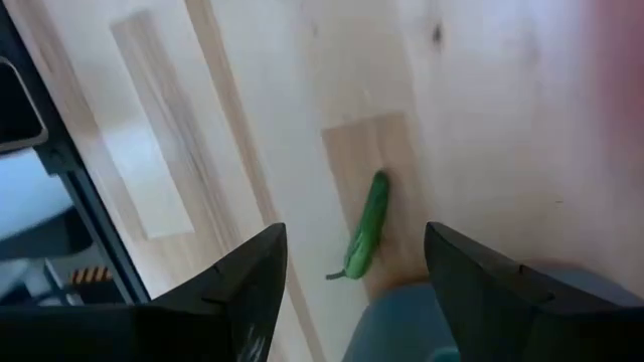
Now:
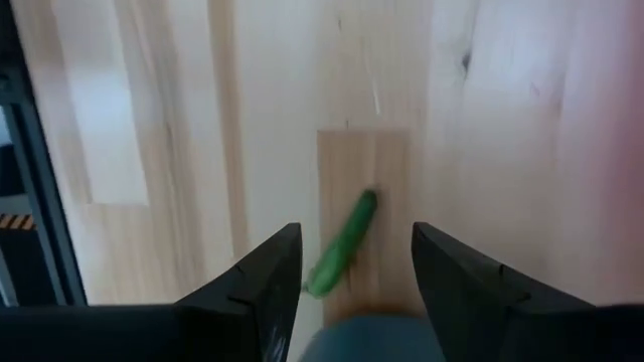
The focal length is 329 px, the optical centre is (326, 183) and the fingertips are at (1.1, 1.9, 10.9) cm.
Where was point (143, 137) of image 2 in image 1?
[176, 174]
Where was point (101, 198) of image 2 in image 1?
[154, 234]
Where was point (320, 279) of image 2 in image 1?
[354, 261]
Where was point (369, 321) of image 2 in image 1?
[406, 292]
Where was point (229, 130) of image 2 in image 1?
[246, 150]
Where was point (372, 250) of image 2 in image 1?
[396, 226]
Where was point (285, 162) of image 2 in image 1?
[300, 166]
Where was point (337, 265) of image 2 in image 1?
[367, 246]
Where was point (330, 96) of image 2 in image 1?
[324, 97]
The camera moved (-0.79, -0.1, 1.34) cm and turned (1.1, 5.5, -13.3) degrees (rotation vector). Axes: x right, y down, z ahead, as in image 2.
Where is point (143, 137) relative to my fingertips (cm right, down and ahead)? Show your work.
Match in image 1: (176, 174)
Lens distortion: small
Without the rotation = (176, 174) rotated by (-1.1, -5.5, 13.3) degrees = (142, 140)
Shift in y = 140 − 137 = 3 px, too small to triangulate
Estimated depth ≈ 15.2 cm
Right of the camera ≈ -8.6 cm
Down from the camera ≈ -2.2 cm
Offset = (right, down, depth) − fingertips = (-8.6, -2.2, 15.2) − (1.1, 1.9, 10.9) = (-9.7, -4.1, 4.3) cm
Between the fingers? no
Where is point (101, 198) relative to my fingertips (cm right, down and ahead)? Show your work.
Match in image 1: (154, 234)
Lens distortion: small
Without the rotation = (154, 234) rotated by (-1.1, -5.5, 13.3) degrees = (103, 196)
Shift in x = 103 − 101 = 2 px, too small to triangulate
Estimated depth ≈ 16.7 cm
Right of the camera ≈ -11.6 cm
Down from the camera ≈ 0.8 cm
Offset = (right, down, depth) − fingertips = (-11.6, 0.8, 16.7) − (1.1, 1.9, 10.9) = (-12.7, -1.1, 5.8) cm
Between the fingers? no
